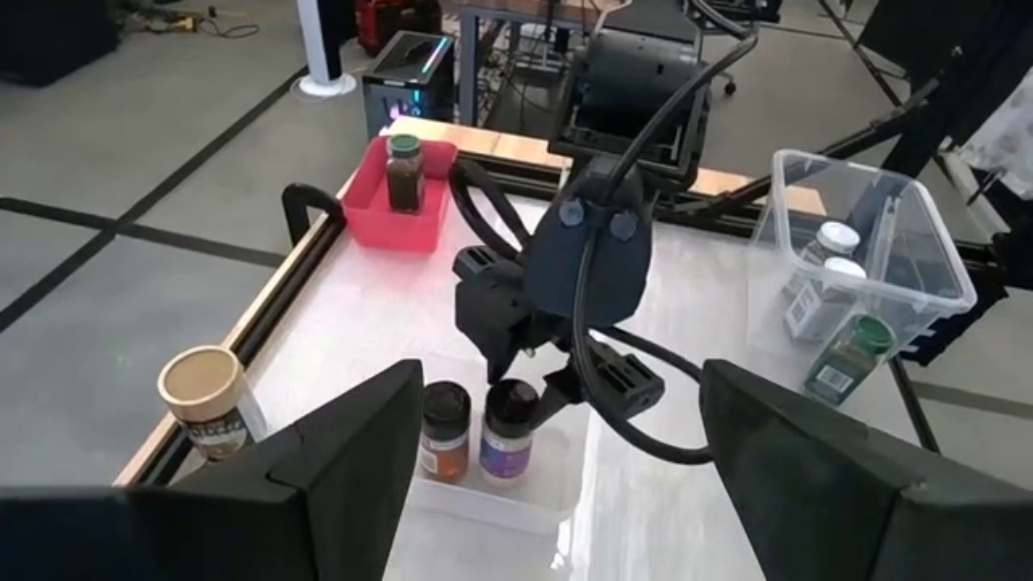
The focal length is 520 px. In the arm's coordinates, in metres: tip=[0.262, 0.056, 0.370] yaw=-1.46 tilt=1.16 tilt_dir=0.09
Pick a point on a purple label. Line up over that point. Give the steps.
Purple label: at (509, 447)
Spot straight below the gripper: below the image
Offset right in the image ≈ -0.003 m
Offset up in the image ≈ 0.160 m
Image right, in the arm's axes = (cos(yaw), sin(yaw)) = (cos(-1.46), sin(-1.46)) = (0.111, -0.994)
Image up, in the arm's axes = (-sin(yaw), cos(yaw)) = (0.994, 0.111)
Move = offset right × image right + offset up × image up = -0.003 × (0.111, -0.994) + 0.160 × (0.994, 0.111) = (0.159, 0.021) m
New position = tip + move = (0.262, 0.056) + (0.159, 0.021) = (0.421, 0.077) m
Length of the move = √(0.159² + 0.021²) = 0.160 m
Lined up already (within 0.02 m)? 0.160 ≥ 0.02, so no
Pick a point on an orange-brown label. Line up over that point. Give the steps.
Orange-brown label: at (451, 460)
Spot straight below the gripper: below the image
Offset right in the image ≈ -0.053 m
Offset up in the image ≈ 0.161 m
Image right, in the arm's axes = (cos(yaw), sin(yaw)) = (cos(-1.46), sin(-1.46)) = (0.111, -0.994)
Image up, in the arm's axes = (-sin(yaw), cos(yaw)) = (0.994, 0.111)
Move = offset right × image right + offset up × image up = -0.053 × (0.111, -0.994) + 0.161 × (0.994, 0.111) = (0.154, 0.071) m
New position = tip + move = (0.262, 0.056) + (0.154, 0.071) = (0.416, 0.127) m
Length of the move = √(0.154² + 0.071²) = 0.170 m
Lined up already (within 0.02 m)? 0.170 ≥ 0.02, so no
